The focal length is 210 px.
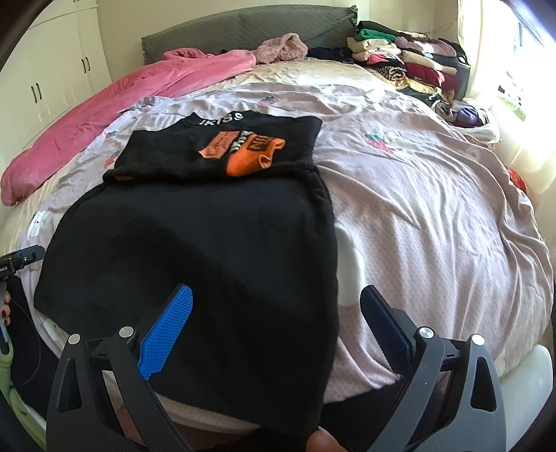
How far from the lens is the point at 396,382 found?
12.0 centimetres

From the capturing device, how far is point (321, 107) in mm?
399

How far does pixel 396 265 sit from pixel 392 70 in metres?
1.610

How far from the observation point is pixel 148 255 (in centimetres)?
18.2

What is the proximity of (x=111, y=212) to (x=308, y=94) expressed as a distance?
459 mm

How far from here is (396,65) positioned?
1.013m

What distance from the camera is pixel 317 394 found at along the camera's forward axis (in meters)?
0.114

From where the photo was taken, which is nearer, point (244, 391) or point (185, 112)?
point (244, 391)

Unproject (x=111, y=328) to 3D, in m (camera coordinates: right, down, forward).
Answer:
(-0.159, 0.096, 0.142)

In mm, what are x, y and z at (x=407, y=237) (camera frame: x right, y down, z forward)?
(128, 9, 180)

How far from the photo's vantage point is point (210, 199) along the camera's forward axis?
22.3cm

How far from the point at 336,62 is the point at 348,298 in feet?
5.582

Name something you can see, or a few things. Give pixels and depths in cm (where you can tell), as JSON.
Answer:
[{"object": "bed cover", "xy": [434, 209], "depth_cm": 20.6}, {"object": "pink blanket", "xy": [104, 115]}]

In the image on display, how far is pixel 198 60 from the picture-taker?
0.819 metres

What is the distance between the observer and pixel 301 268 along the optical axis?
6.47 inches

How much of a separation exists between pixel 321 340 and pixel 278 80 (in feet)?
2.943

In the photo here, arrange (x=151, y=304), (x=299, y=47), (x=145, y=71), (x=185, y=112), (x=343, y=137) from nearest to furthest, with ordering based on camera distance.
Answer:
1. (x=151, y=304)
2. (x=343, y=137)
3. (x=185, y=112)
4. (x=145, y=71)
5. (x=299, y=47)
